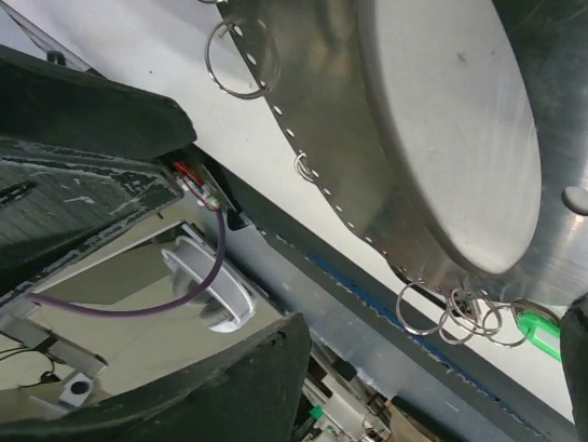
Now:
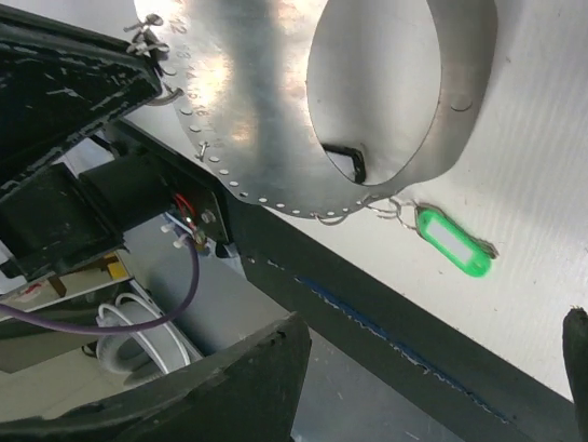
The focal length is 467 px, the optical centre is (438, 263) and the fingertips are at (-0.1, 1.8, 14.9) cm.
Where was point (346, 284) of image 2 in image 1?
[353, 276]
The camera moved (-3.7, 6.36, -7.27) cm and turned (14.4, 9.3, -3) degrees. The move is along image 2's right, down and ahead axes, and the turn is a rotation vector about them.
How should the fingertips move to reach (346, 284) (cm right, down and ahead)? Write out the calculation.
Match in image 1: (353, 276)
Lens distortion: small
With the camera's turn undone = (353, 276) rotated by (-14.4, -9.3, 3) degrees = (262, 393)
Shift in y = 393 - 284 = 109 px
Pixels from centre = 393 - 263 = 130 px
Depth = (focal length · move down - pixels from centre · move ahead) / shift = (467 · 6.36 - 130 · (-7.27)) / 109 = (2970.12 - (-945.1)) / 109 = 3915.22 / 109 = 35.9 cm
Right of the camera = (x - centre x) · depth / focal length = (346 - 438) · 35.9 / 467 = -7.1 cm
Down from the camera = (y - centre y) · depth / focal length = (284 - 263) · 35.9 / 467 = 1.6 cm
Offset = (right, down, depth) - fingertips = (-7.1, 1.6, 35.9) - (-0.1, 1.8, 14.9) = (-7.0, -0.2, 21.0) cm
If I closed now, would that point be between the fingertips? no
